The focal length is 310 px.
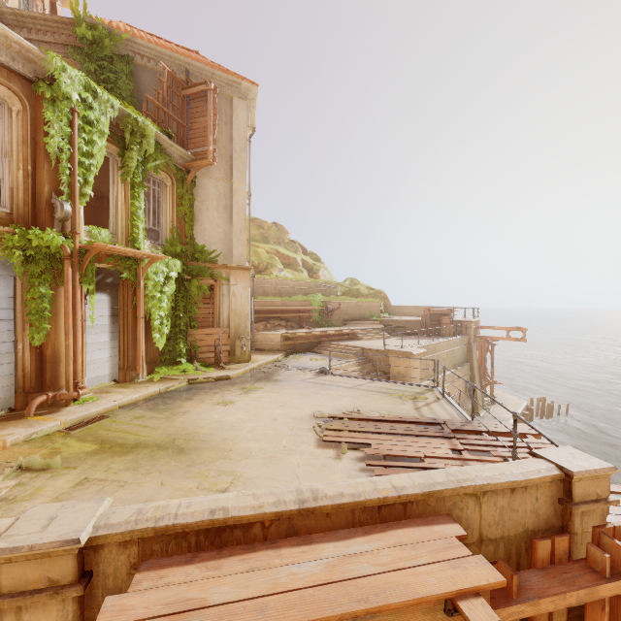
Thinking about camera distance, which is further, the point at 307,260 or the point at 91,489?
the point at 307,260

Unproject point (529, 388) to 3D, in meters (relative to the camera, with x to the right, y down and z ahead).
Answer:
(28.01, 10.00, 39.75)

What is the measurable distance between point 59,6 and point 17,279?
49.1 feet

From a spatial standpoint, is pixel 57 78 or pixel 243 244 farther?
pixel 243 244

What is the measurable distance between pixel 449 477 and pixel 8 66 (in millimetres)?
12277

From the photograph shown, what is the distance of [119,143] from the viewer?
34.2 feet

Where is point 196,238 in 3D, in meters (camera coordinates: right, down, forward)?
(-5.03, -3.19, 13.71)

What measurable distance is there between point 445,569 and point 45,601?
9.77 feet

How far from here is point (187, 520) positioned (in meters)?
2.58

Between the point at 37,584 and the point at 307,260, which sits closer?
the point at 37,584

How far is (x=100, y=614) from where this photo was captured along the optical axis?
202cm

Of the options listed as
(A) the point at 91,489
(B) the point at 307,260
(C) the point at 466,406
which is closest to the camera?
(A) the point at 91,489

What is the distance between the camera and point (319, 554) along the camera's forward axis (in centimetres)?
251

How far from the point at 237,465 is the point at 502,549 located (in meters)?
4.14

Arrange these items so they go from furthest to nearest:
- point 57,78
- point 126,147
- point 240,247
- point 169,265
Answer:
point 240,247, point 169,265, point 126,147, point 57,78

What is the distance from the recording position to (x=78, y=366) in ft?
28.3

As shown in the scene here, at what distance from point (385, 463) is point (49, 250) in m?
9.58

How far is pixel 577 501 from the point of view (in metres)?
3.35

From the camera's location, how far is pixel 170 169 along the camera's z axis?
12648mm

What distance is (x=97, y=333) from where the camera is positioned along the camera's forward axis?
32.9 ft

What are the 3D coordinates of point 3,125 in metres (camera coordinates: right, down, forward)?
(-7.68, -4.63, 7.77)

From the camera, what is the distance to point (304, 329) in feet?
69.0

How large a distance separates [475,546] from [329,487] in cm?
170
